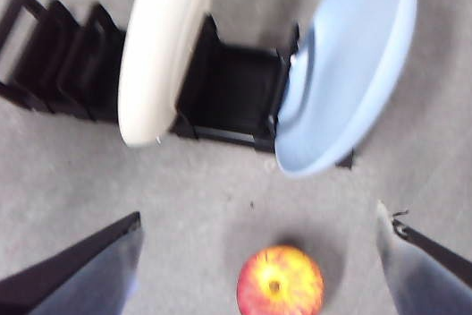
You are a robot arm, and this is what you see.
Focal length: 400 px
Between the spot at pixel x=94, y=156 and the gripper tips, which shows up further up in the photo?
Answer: the spot at pixel x=94, y=156
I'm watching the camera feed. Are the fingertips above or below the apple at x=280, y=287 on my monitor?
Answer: above
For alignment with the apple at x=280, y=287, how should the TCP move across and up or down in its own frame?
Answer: right by 0.6 inches and down by 5.7 inches
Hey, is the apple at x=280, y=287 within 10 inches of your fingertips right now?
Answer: yes
